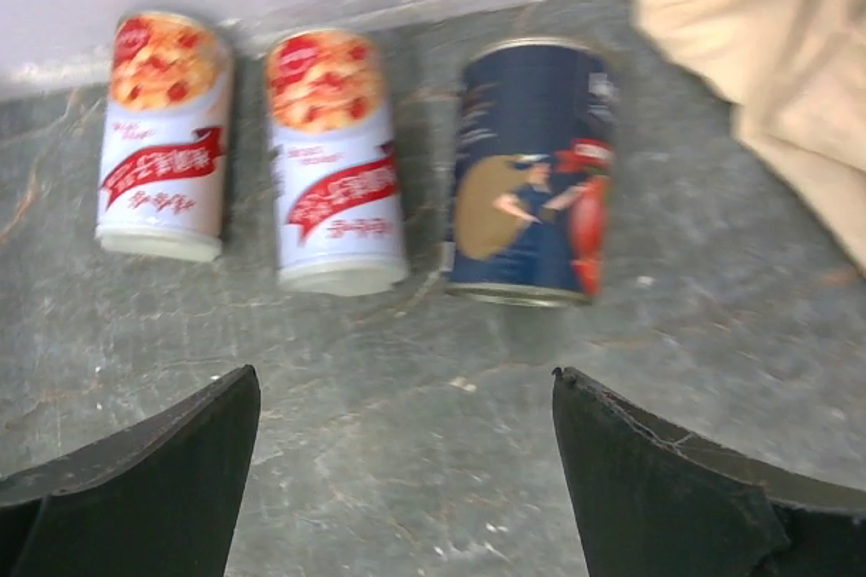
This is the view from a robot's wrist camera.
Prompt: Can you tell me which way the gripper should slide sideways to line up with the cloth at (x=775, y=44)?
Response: right

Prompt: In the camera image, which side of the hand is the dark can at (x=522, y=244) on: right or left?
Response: right

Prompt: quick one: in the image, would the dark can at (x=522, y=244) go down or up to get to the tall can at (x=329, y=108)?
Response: up

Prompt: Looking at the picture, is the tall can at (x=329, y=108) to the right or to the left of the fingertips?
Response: left

